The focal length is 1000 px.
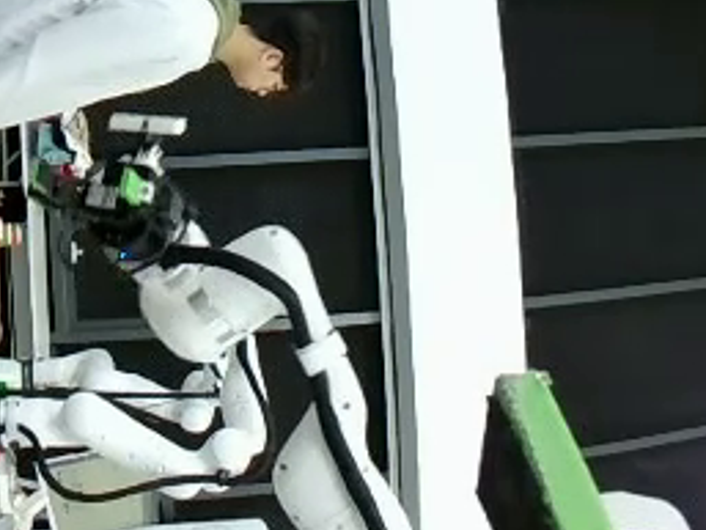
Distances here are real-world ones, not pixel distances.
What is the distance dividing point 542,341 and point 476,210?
2.133 ft

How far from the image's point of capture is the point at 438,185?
4.23 m

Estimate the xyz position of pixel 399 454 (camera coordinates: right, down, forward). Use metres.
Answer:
(0.216, 0.838, 4.357)

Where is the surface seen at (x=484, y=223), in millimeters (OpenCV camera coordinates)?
(569, -169, 4261)

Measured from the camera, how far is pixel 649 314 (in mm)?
4351

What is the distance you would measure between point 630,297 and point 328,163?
4.863ft

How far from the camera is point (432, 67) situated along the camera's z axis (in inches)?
165.37

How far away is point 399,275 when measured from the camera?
4.33 metres

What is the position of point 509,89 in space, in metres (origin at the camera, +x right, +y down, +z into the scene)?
(0.687, -0.745, 4.236)

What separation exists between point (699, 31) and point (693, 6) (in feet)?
0.38

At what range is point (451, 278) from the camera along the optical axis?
4.26 meters

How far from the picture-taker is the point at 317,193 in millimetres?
4439

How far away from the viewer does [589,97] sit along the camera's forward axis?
426.8 centimetres

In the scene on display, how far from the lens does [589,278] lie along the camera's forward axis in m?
4.32

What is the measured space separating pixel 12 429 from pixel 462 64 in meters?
2.71

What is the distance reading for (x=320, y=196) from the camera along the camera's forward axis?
444.1 centimetres

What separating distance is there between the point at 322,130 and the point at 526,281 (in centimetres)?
112.0

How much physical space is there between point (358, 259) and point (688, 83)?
5.568ft
